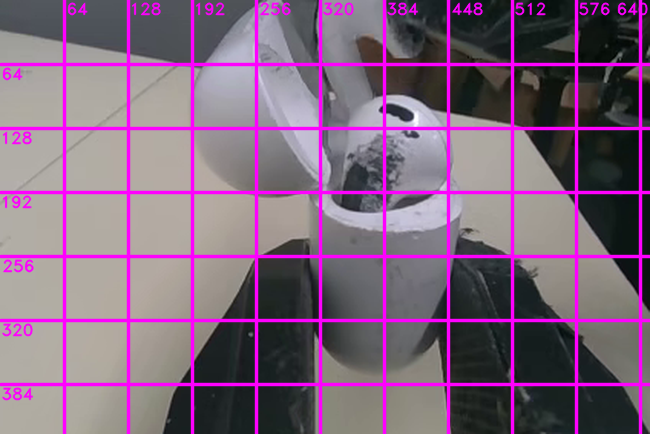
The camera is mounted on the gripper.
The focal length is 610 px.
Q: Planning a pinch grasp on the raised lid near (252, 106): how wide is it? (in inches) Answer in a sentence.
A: That'd be about 0.7 in.
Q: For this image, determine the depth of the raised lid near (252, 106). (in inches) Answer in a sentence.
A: I'd estimate 3.0 in.
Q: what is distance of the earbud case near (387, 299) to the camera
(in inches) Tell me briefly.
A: 3.0 in.
